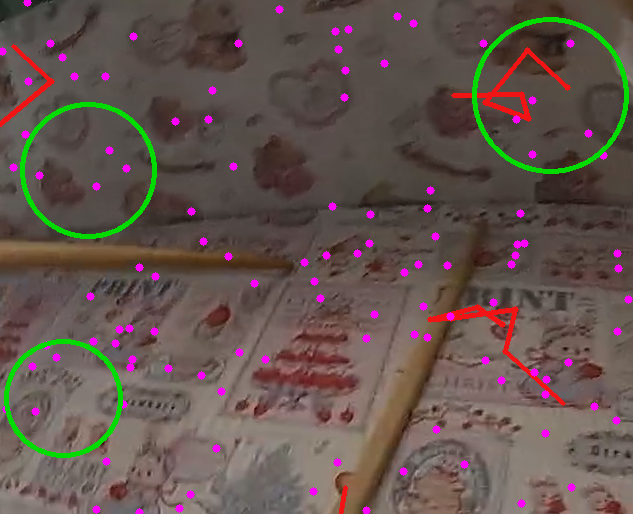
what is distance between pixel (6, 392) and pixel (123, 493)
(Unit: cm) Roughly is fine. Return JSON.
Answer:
{"estimate_cm": 10}
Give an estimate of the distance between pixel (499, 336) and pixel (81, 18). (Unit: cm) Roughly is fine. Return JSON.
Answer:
{"estimate_cm": 23}
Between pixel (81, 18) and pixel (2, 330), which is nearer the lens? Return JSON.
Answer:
{"estimate": "pixel (81, 18)"}
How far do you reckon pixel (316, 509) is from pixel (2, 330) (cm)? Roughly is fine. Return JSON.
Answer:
{"estimate_cm": 21}
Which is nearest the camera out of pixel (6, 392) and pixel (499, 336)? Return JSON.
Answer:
{"estimate": "pixel (499, 336)"}
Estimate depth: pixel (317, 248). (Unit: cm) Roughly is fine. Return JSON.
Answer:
{"estimate_cm": 27}
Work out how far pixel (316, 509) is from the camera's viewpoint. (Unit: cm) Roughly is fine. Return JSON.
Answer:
{"estimate_cm": 16}
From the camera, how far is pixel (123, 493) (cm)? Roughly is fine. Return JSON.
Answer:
{"estimate_cm": 18}
